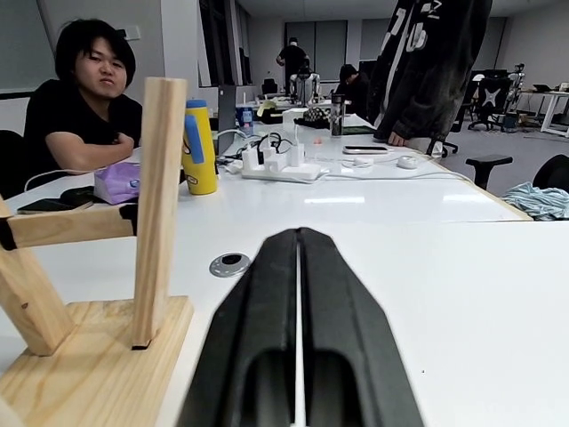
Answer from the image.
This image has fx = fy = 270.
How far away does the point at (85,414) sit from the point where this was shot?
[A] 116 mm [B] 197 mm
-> [B]
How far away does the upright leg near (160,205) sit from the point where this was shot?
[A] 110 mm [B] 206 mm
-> [B]
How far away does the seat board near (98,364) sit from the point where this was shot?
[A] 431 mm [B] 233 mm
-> [B]
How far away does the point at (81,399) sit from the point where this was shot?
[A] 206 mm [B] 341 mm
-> [A]
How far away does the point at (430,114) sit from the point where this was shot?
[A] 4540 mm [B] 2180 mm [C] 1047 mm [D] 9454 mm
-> [C]
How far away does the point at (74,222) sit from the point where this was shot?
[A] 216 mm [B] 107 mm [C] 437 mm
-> [A]
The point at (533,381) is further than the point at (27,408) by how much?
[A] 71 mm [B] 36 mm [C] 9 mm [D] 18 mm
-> [B]
